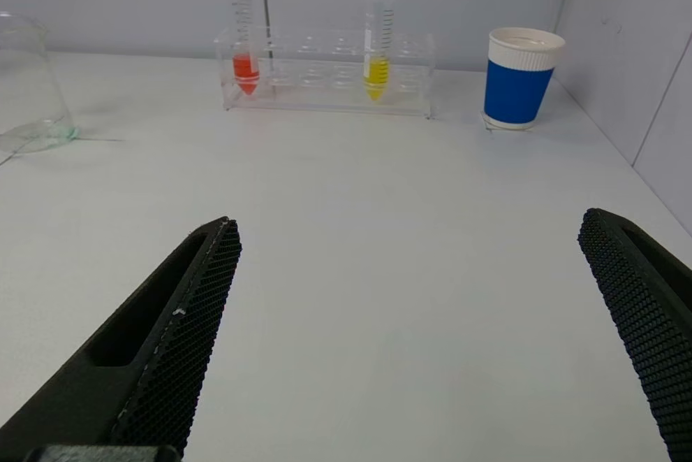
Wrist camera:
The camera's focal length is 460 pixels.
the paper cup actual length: 11 cm
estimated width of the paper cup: 6 cm
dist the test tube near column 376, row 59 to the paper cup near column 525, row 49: 15 cm
